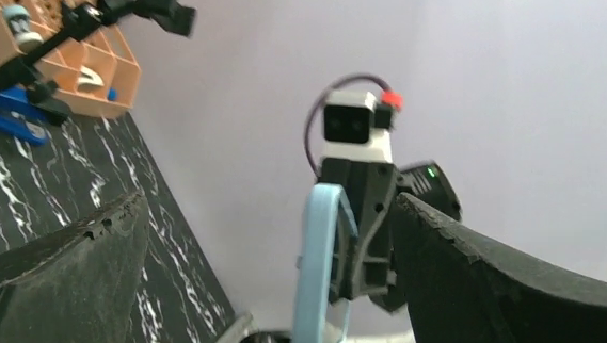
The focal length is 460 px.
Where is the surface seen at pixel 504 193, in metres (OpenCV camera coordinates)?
(0.348, 0.037, 0.826)

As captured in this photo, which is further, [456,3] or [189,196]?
[189,196]

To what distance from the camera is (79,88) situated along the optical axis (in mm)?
682

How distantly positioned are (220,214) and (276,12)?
1.351ft

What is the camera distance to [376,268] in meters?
0.356

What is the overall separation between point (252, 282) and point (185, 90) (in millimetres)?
406

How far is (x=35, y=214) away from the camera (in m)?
0.516

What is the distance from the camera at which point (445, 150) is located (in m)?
0.838

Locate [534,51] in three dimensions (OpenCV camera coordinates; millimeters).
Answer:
(398, -207, 804)

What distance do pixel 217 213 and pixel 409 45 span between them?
483mm

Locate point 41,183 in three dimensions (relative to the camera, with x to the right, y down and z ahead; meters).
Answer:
(-0.324, 0.015, 0.549)

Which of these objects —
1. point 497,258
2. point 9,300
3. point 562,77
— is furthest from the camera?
point 562,77

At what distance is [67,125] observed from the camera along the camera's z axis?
0.669m

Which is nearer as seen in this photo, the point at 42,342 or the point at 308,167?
the point at 42,342

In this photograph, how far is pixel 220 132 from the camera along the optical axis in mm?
904

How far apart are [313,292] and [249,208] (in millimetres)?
721

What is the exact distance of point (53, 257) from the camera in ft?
0.289

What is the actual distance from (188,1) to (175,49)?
0.102 metres

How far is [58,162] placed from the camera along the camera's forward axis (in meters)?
0.600

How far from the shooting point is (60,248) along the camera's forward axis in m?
0.093

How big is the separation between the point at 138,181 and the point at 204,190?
15.5cm

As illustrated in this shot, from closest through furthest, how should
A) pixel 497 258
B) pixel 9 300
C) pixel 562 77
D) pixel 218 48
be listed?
pixel 9 300 < pixel 497 258 < pixel 562 77 < pixel 218 48
